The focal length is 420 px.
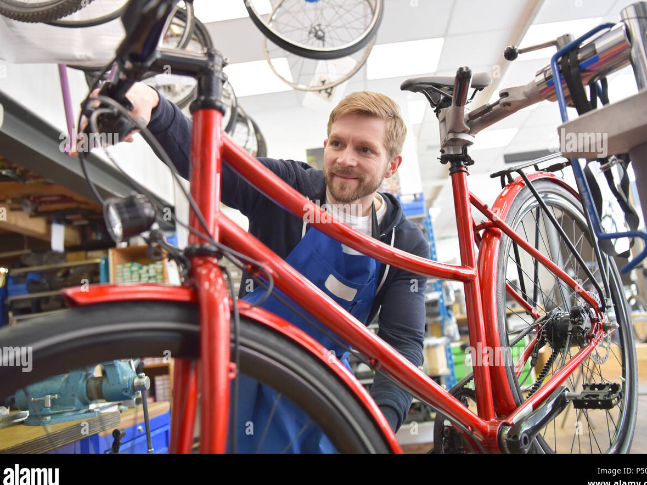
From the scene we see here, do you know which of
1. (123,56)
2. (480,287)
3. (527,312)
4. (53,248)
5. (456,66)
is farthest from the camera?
(456,66)

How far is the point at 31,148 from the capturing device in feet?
6.74

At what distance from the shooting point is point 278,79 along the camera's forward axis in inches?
167

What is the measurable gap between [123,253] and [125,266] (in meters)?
0.19

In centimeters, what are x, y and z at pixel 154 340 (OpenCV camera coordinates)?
(-18, 11, 46)

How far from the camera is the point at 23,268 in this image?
11.7ft

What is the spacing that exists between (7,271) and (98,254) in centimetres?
70

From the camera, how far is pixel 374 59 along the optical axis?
13.2ft

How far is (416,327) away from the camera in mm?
997

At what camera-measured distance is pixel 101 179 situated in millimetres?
2829

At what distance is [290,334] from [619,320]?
121 cm

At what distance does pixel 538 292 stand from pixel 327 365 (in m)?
0.93

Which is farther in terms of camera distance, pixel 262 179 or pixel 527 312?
pixel 527 312

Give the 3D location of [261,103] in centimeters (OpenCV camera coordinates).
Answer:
(-68, -153, 465)

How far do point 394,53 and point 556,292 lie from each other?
329 cm

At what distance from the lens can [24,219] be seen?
312cm

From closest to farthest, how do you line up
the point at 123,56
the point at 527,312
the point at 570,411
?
the point at 123,56, the point at 527,312, the point at 570,411

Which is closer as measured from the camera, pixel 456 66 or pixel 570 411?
pixel 570 411

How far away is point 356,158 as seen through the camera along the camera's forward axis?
100cm

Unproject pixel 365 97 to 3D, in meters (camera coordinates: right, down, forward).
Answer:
(0.10, -0.35, 1.02)

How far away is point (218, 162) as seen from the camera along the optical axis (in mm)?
544

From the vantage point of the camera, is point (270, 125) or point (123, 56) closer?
point (123, 56)

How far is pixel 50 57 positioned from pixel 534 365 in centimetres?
178
